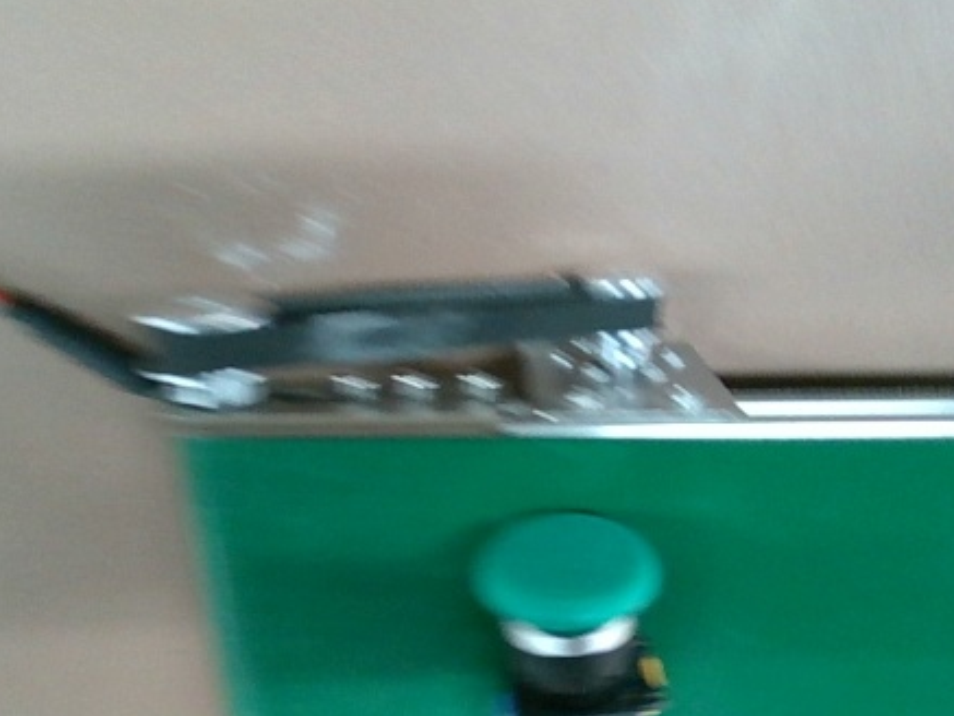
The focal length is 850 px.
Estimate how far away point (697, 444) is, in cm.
19.2
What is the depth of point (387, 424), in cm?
19.2
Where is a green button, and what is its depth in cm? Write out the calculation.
Pixel: (562, 573)
Edge pixels: (472, 574), (660, 574)
Apparent size = 660 - 472 = 188 px
Physical size: about 4.4 cm
Depth = focal length * physical size / apparent size = 850 * 4.4 / 188 = 19.9 cm
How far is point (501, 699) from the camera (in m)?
0.223
